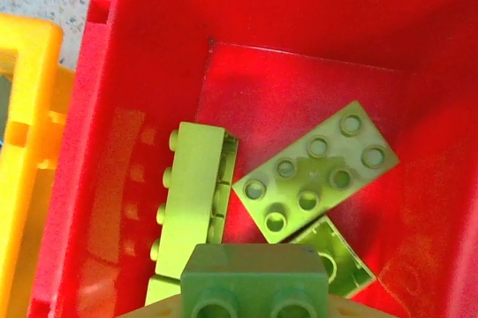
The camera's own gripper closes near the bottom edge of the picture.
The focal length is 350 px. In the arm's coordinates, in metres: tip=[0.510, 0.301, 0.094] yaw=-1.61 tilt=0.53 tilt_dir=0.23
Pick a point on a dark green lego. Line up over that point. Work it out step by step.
Dark green lego: pixel (254, 309)
Going straight down, the gripper lands at: (255, 313)
Error right in the picture ≈ 0.004 m
Error up in the picture ≈ 0.008 m
Picture right, in the arm's axes = (cos(yaw), sin(yaw)) = (cos(-1.61), sin(-1.61)) = (-0.039, -0.999)
Picture up, in the arm's axes = (-sin(yaw), cos(yaw)) = (0.999, -0.039)
Move = error right × picture right + error up × picture up = 0.004 × (-0.039, -0.999) + 0.008 × (0.999, -0.039) = (0.008, -0.004) m
Goal = tip + move = (0.510, 0.301) + (0.008, -0.004) = (0.518, 0.297) m
Distance to move = √(0.008² + (-0.004)²) = 0.009 m
Lined up before the move (within 0.02 m)? 0.009 < 0.02, so yes
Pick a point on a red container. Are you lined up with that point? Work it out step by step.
Red container: pixel (346, 22)
Going straight down, the gripper lands at: (255, 313)
Error right in the picture ≈ 0.030 m
Error up in the picture ≈ 0.093 m
Picture right, in the arm's axes = (cos(yaw), sin(yaw)) = (cos(-1.61), sin(-1.61)) = (-0.039, -0.999)
Picture up, in the arm's axes = (-sin(yaw), cos(yaw)) = (0.999, -0.039)
Move = error right × picture right + error up × picture up = 0.030 × (-0.039, -0.999) + 0.093 × (0.999, -0.039) = (0.092, -0.034) m
Goal = tip + move = (0.510, 0.301) + (0.092, -0.034) = (0.602, 0.267) m
Distance to move = √(0.092² + (-0.034)²) = 0.098 m
Lined up (within 0.02 m)? 0.098 ≥ 0.02, so no
